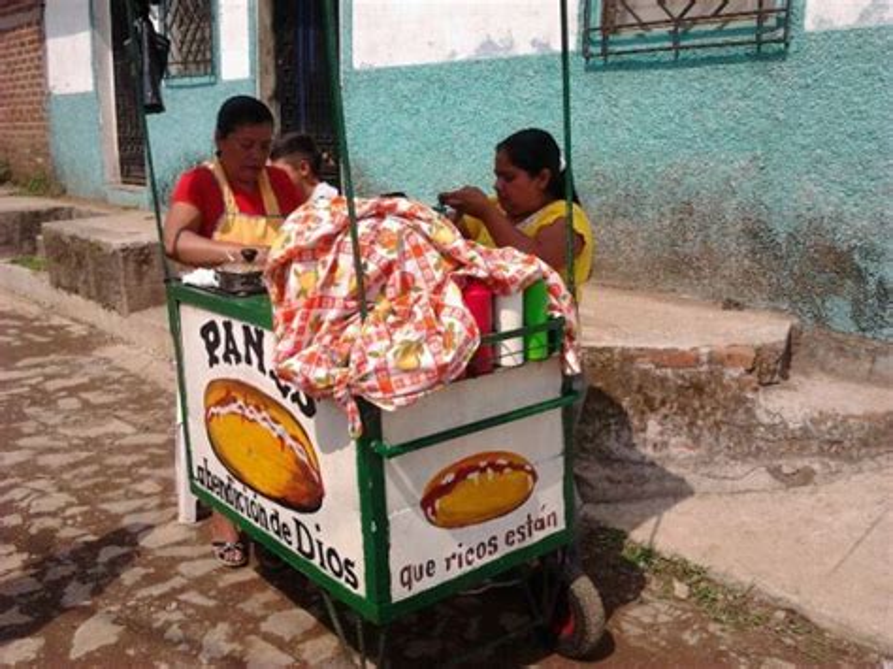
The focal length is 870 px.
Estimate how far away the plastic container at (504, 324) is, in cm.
227.9
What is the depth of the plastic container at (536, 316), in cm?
233.0
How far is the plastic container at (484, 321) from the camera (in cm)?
222.1
